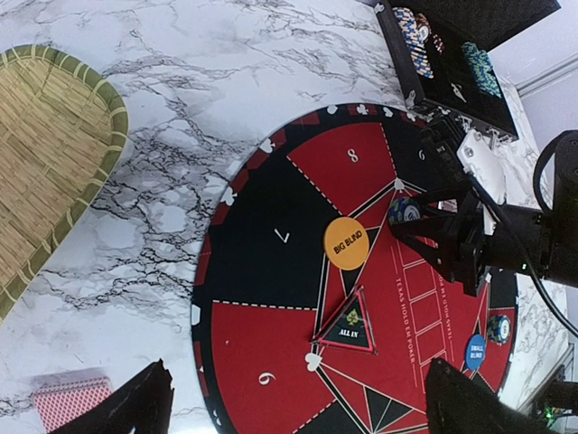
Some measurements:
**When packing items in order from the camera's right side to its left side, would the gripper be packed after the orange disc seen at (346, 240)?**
Yes.

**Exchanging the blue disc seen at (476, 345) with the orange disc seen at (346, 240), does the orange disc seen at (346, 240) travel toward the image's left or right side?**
Right.

